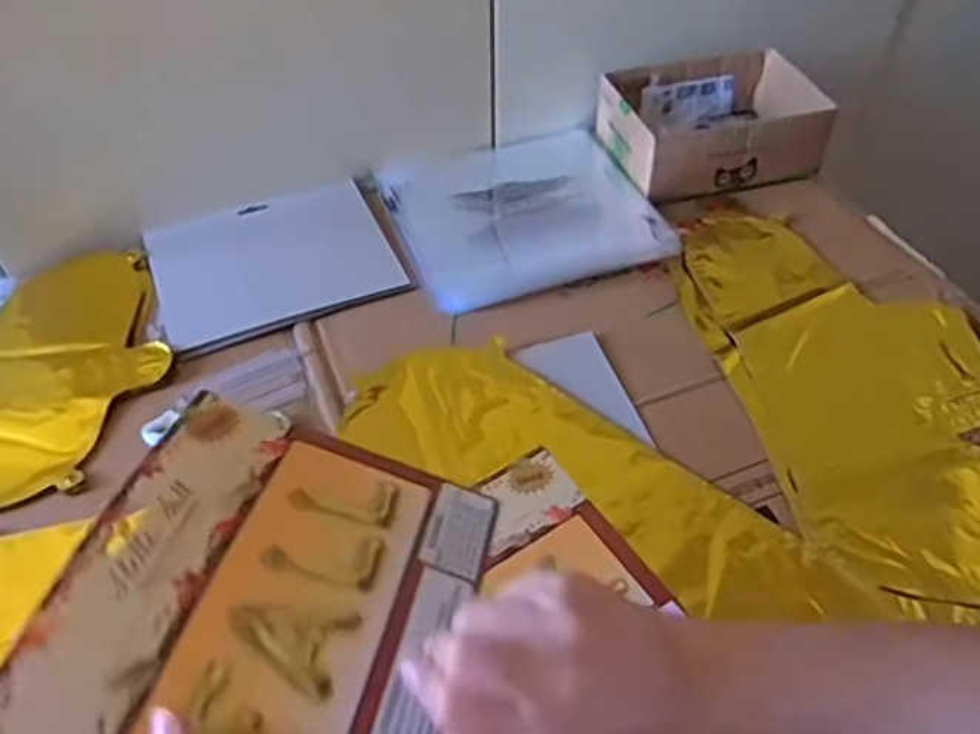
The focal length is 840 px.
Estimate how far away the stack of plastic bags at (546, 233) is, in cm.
76.0
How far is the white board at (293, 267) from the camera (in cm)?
71.3
